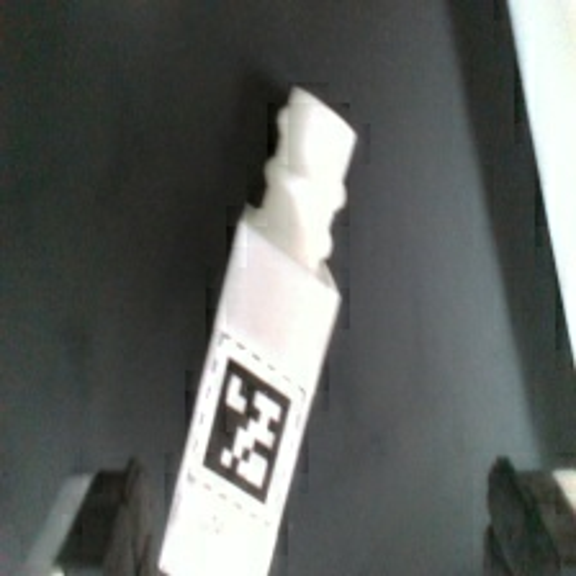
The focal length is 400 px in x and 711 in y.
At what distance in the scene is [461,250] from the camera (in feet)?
0.480

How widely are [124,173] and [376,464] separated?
4.22 inches

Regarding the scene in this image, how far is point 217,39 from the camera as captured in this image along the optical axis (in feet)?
0.439

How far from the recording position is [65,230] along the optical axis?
137 mm

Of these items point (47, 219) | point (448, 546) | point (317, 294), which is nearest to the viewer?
point (317, 294)

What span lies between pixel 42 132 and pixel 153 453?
0.071 m

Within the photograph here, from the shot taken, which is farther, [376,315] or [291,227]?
[376,315]

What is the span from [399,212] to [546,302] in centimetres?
5.9

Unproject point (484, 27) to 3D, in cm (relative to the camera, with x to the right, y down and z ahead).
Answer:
(6.6, -4.9, 13.9)

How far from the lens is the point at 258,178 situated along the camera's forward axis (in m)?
0.140

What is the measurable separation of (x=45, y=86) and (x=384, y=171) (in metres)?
0.114

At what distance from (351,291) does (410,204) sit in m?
0.027

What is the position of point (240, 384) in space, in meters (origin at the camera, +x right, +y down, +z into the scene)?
(-0.015, 0.016, 0.117)

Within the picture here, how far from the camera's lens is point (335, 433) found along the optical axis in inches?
5.95

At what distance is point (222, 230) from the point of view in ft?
0.461

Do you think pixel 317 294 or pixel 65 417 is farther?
pixel 65 417

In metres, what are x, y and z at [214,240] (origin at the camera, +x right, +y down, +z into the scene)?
(-0.027, -0.008, 0.141)

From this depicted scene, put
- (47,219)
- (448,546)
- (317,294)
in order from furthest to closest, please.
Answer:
(448,546)
(47,219)
(317,294)

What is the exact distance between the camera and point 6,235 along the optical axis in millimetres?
136

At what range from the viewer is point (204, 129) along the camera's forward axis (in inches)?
5.38

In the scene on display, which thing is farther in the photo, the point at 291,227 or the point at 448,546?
the point at 448,546

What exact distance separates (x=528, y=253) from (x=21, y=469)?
0.615ft

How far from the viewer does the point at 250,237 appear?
0.367 ft
